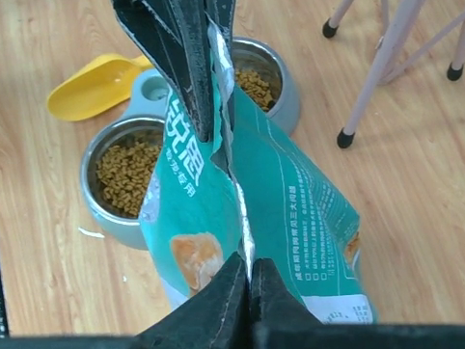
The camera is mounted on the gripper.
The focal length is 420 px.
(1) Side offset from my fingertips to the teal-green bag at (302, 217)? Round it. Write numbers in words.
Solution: two centimetres right
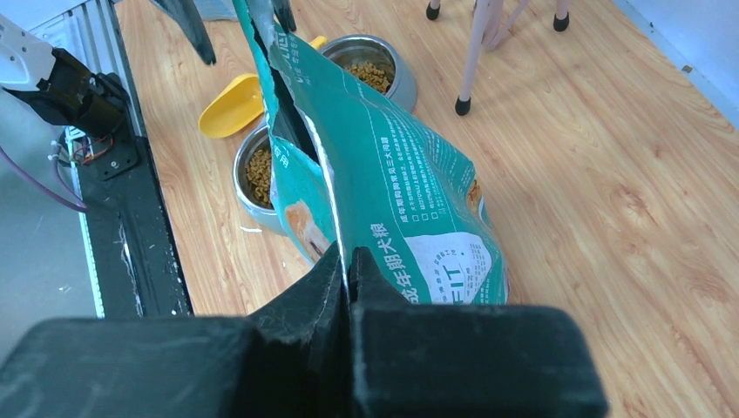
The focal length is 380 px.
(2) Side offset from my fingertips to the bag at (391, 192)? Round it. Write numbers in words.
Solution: two centimetres right
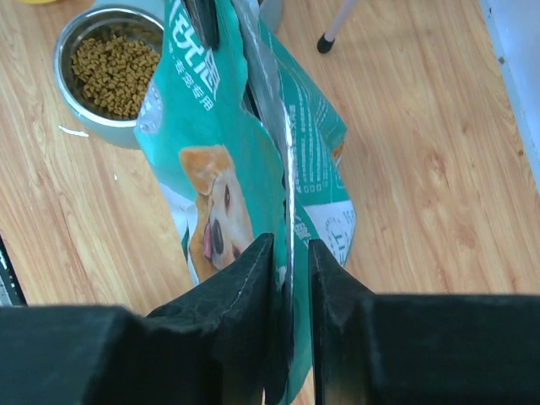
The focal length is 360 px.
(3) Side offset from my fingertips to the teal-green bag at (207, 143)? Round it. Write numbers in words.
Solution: five centimetres left
